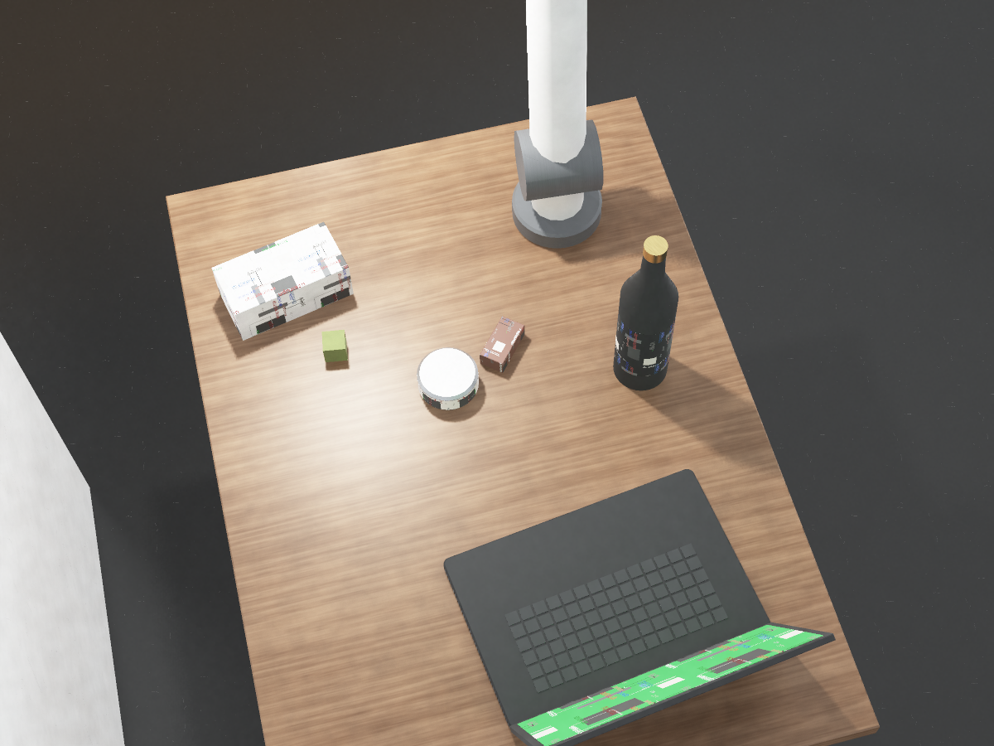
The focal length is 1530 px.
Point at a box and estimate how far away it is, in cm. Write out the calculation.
Location: (502, 344)
Edge pixels: (489, 366), (514, 321)
Span in pixels = √((514 − 489)² + (366 − 321)²) = 51 px
Real span ≈ 7.6 cm
Distance = focal length × real span / span in pixels = 1530 × 7.6 / 51 = 228.0 cm
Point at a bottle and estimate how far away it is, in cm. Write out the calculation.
Location: (646, 321)
Edge pixels: (619, 310), (675, 315)
Span in pixels = √((675 − 619)² + (315 − 310)²) = 56 px
Real span ≈ 7.3 cm
Distance = focal length × real span / span in pixels = 1530 × 7.3 / 56 = 199.4 cm
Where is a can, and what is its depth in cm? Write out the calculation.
Location: (447, 378)
Edge pixels: (447, 347), (447, 409)
Span in pixels = 409 − 347 = 62 px
Real span ≈ 8.9 cm
Distance = focal length × real span / span in pixels = 1530 × 8.9 / 62 = 219.6 cm
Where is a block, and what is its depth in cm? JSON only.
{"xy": [335, 346], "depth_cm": 214.2}
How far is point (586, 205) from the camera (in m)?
2.250
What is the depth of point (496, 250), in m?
2.255
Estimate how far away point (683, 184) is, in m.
3.381
